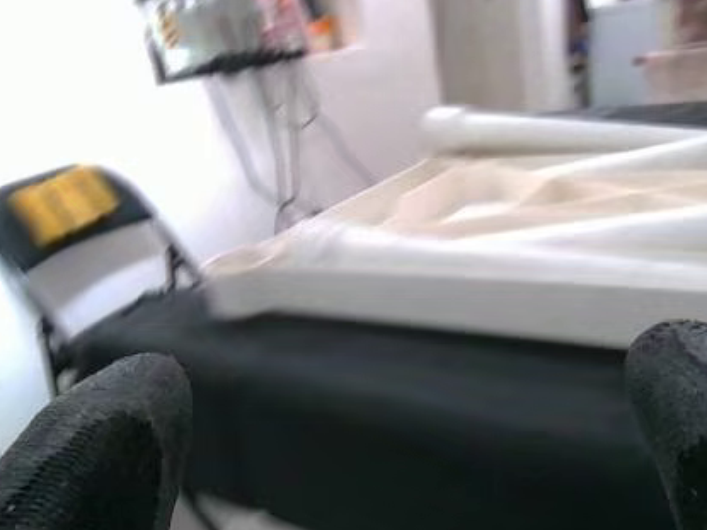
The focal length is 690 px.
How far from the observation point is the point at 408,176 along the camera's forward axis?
0.602 m

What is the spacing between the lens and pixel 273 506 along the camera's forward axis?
38.4 cm

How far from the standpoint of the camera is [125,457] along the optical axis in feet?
0.250

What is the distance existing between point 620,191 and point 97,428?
0.471m

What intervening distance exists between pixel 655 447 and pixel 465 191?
535mm

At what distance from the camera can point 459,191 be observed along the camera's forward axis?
61.3 cm

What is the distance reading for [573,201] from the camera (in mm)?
509

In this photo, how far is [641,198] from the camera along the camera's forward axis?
468 millimetres

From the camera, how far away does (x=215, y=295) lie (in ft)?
1.508

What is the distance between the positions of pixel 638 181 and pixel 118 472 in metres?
0.475

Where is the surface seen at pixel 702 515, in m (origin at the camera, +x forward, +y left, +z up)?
(0.079, -0.040, -0.029)

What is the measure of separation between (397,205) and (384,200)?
1.2cm

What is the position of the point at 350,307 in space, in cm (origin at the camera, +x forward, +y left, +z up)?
(42.5, 0.2, -2.6)

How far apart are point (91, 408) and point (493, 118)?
2.052ft

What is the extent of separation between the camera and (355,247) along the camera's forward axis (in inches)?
16.94

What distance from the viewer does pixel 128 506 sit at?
0.076m

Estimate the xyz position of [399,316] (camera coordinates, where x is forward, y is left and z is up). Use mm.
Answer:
(405, -27, -30)

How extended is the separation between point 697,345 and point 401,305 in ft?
1.038
